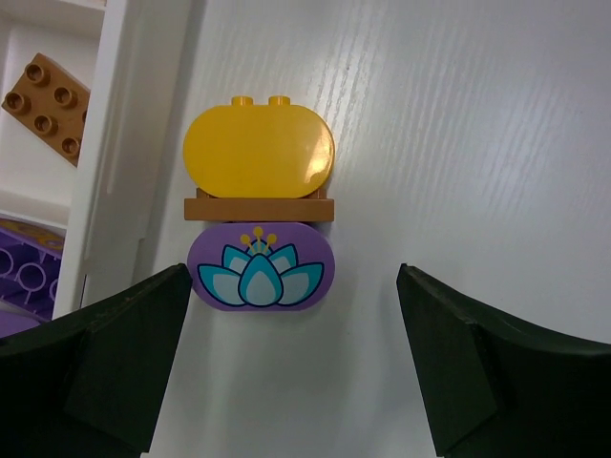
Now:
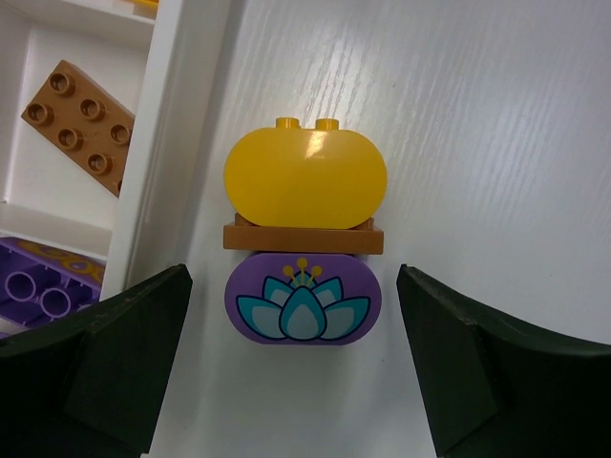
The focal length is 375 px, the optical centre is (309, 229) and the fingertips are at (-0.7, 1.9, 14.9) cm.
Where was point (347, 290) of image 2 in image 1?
[302, 256]
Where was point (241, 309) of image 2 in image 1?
[202, 277]
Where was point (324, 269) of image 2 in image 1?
[278, 237]
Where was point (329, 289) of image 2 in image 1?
[284, 255]
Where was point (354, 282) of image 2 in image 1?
[308, 249]
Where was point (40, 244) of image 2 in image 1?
[19, 222]
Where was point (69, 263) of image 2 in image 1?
[45, 241]
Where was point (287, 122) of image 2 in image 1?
[242, 100]
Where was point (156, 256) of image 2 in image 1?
[124, 230]
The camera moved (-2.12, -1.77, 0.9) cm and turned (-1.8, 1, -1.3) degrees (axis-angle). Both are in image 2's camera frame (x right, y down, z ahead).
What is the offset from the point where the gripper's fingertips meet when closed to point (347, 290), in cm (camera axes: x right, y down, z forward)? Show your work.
In image 1: (302, 256)
Lens distortion: small
Corrected for the turn = (302, 256) rotated by (1.8, -1, 1.3) degrees = (295, 244)
Shift in x = 295 - 347 = -52 px
Pixels from centre = 295 - 309 = -14 px
Depth = (focal length * move right - pixels from centre * move ahead) / shift = (375 * (-2.12) - (-14) * 0.9) / (-52) = (-795 - (-12.6)) / (-52) = -782.4 / (-52) = 15.0 cm
Right of the camera = (x - centre x) * depth / focal length = (347 - 309) * 15.0 / 375 = 1.5 cm
Down from the camera = (y - centre y) * depth / focal length = (290 - 229) * 15.0 / 375 = 2.4 cm
From the fingertips = (right, down, depth) - fingertips = (1.5, 2.4, 15.0) - (-0.7, 1.9, 14.9) = (2.2, 0.5, 0.1) cm
Between the fingers? maybe
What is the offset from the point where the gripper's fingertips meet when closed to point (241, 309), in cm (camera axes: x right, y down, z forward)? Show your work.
In image 1: (202, 277)
Lens distortion: small
Corrected for the turn = (202, 277) rotated by (1.8, -1, 1.3) degrees = (194, 263)
Shift in x = 194 - 241 = -47 px
Pixels from centre = 194 - 309 = -115 px
Depth = (focal length * move right - pixels from centre * move ahead) / shift = (375 * (-2.12) - (-115) * 0.9) / (-47) = (-795 - (-103.5)) / (-47) = -691.5 / (-47) = 14.7 cm
Right of the camera = (x - centre x) * depth / focal length = (241 - 309) * 14.7 / 375 = -2.7 cm
Down from the camera = (y - centre y) * depth / focal length = (309 - 229) * 14.7 / 375 = 3.1 cm
From the fingertips = (right, down, depth) - fingertips = (-2.7, 3.1, 14.7) - (-0.7, 1.9, 14.9) = (-2.0, 1.2, -0.2) cm
Between the fingers? maybe
